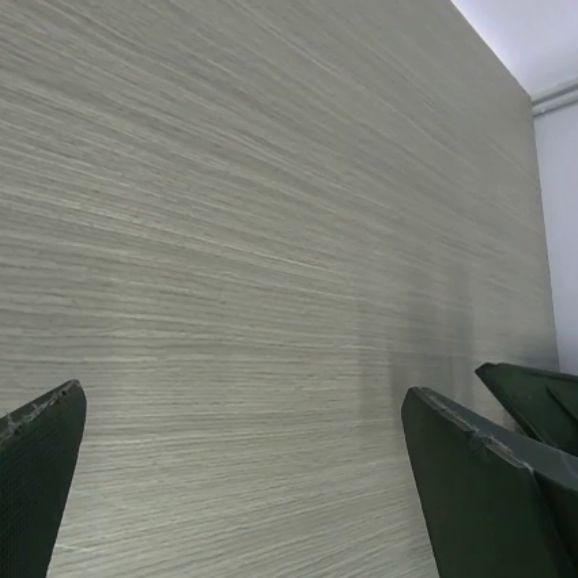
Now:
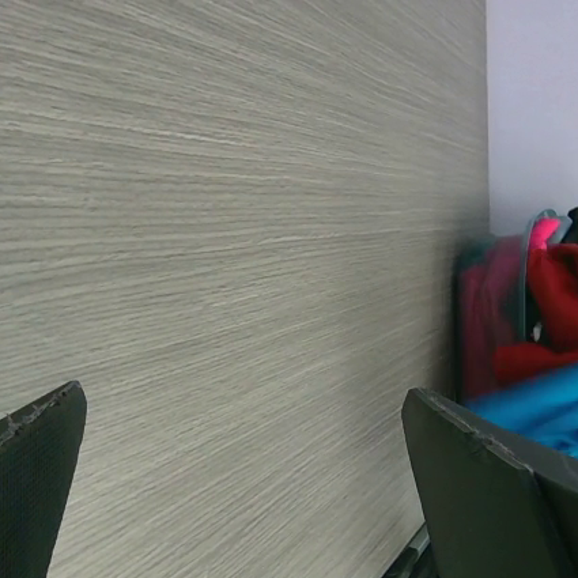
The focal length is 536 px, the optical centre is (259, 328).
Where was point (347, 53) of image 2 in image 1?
[413, 212]
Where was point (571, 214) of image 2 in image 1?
out of view
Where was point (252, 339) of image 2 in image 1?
[331, 423]
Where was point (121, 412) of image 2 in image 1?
[227, 457]
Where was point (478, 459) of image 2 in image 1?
on the gripper
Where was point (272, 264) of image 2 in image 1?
[350, 365]
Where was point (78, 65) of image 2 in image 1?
[220, 209]
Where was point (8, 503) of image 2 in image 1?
on the gripper
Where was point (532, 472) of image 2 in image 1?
on the gripper
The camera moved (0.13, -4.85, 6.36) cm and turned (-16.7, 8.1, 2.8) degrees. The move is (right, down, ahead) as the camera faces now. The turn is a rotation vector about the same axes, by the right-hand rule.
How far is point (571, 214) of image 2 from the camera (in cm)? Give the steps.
In image 1: out of view, so can't triangulate
Depth by eye ≈ 63.3 cm
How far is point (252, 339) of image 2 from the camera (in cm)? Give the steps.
In image 1: (331, 423)
Lens distortion: small
Without the rotation = (331, 423) rotated by (16.7, -8.1, -2.8) degrees = (255, 263)
Shift in y = 263 - 339 = -76 px
Pixels from centre = 263 - 328 = -65 px
Depth = (focal length · move down - pixels from centre · move ahead) / shift = (536 · (-4.85) - (-65) · 6.36) / (-76) = (-2599.6 - (-413.4)) / (-76) = -2186.2 / (-76) = 28.8 cm
